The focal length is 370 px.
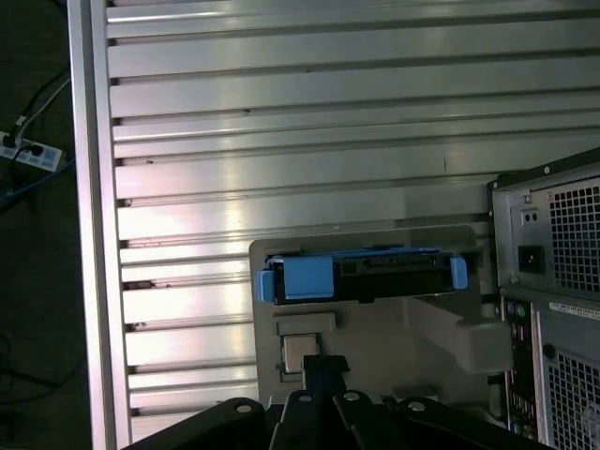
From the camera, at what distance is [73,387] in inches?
45.18

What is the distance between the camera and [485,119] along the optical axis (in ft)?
1.212

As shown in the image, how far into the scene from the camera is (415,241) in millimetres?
355

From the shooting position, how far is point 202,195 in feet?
1.187

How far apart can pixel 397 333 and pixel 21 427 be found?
133.8cm

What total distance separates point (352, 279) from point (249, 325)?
7.14 inches

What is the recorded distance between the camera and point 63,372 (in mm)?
1148

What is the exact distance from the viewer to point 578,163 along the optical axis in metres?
0.248

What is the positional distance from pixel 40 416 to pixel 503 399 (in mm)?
1338

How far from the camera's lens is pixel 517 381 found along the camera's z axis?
329 millimetres

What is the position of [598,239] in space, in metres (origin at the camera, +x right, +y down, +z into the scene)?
(0.205, 0.007, 0.251)

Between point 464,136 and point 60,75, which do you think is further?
point 60,75

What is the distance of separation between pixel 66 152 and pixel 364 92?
1.155m

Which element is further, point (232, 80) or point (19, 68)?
point (19, 68)

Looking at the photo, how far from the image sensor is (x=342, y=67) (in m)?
0.371

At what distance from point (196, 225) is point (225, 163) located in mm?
66

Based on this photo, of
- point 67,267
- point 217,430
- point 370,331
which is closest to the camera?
point 217,430

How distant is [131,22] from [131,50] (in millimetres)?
29

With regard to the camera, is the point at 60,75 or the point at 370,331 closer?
the point at 370,331

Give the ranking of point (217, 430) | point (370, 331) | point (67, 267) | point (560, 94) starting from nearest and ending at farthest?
point (217, 430) < point (370, 331) < point (560, 94) < point (67, 267)

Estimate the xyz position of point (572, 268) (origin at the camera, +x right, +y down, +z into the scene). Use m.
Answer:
(0.207, 0.030, 0.277)

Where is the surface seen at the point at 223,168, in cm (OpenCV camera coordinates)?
(-7.2, -5.9, 36.2)

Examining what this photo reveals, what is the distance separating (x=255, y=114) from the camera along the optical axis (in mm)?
366
